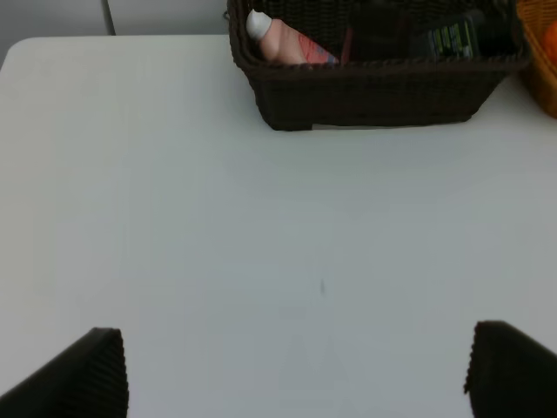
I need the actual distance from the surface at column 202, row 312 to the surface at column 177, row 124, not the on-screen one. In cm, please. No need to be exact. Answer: Roughly 23 centimeters.
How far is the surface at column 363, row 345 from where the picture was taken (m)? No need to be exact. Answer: Roughly 0.43 meters.
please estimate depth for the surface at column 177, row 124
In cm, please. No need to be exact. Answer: Roughly 58 centimeters.
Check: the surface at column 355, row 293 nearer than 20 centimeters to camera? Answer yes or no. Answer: No.
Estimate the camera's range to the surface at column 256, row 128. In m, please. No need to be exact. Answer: Roughly 0.58 meters.
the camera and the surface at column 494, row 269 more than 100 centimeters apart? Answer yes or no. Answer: No.
